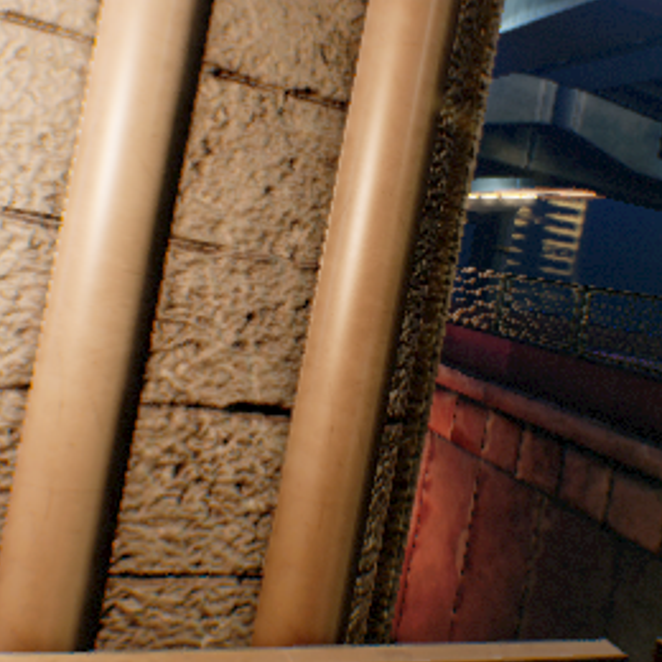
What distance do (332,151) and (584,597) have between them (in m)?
12.2

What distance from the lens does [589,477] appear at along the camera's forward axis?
1280 cm

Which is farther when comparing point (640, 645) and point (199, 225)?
point (640, 645)

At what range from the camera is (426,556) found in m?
17.3

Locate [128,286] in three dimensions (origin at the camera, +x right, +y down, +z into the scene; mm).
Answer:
(-372, -89, 1546)

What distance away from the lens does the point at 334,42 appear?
6.52ft

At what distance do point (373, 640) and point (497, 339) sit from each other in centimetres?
1328

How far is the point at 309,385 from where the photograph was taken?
1769mm

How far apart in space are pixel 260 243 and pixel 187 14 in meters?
0.63

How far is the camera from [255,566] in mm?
2125

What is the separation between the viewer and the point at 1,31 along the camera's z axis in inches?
68.5

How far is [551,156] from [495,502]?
17132mm

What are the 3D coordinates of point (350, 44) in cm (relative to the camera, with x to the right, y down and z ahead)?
(5, -73, 200)

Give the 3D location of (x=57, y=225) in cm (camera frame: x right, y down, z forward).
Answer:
(-60, -24, 184)

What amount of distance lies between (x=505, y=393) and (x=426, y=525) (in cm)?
405

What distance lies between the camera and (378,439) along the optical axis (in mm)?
1795

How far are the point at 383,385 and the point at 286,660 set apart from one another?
57 centimetres

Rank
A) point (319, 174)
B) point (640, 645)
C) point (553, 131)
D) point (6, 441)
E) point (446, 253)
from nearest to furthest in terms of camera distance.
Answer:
1. point (6, 441)
2. point (319, 174)
3. point (446, 253)
4. point (640, 645)
5. point (553, 131)

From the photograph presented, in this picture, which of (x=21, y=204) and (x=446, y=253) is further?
(x=446, y=253)

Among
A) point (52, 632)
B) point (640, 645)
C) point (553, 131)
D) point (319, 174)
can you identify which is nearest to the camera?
point (52, 632)

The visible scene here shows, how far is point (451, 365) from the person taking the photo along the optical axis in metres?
17.5

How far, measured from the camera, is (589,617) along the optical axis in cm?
1254

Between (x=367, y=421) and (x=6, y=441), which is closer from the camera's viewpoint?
(x=367, y=421)
